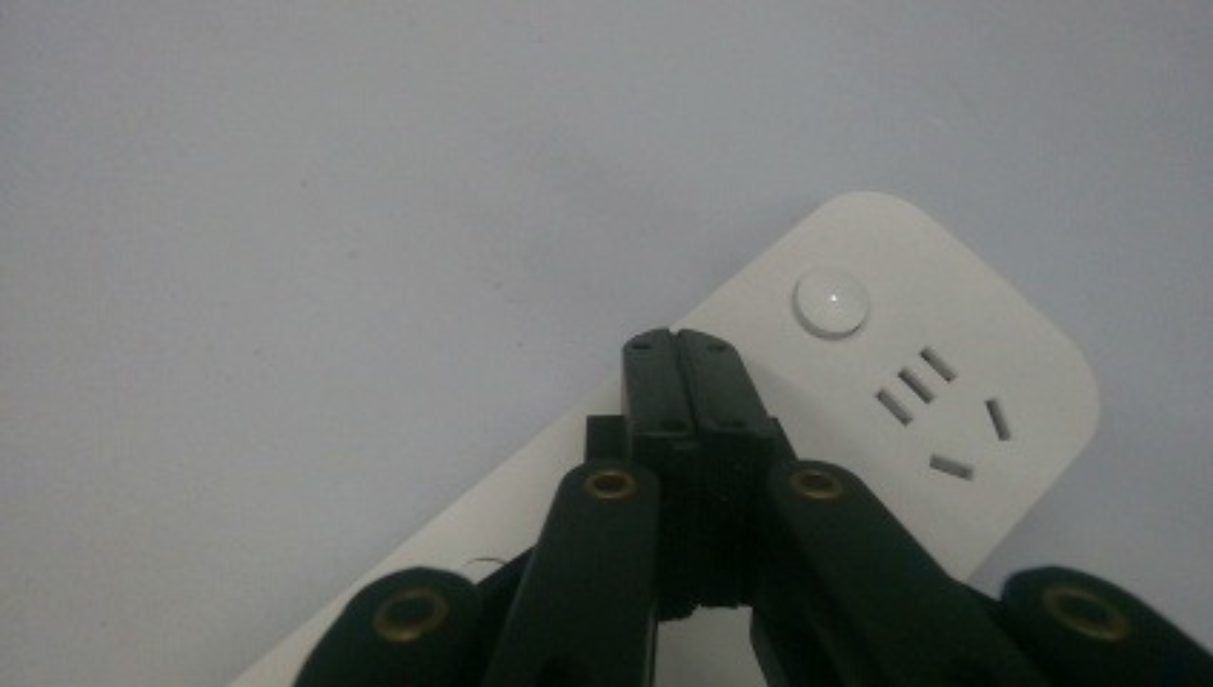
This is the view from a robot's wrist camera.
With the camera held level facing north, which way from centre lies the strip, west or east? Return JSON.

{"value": "east"}

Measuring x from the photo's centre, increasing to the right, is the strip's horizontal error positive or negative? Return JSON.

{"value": "positive"}

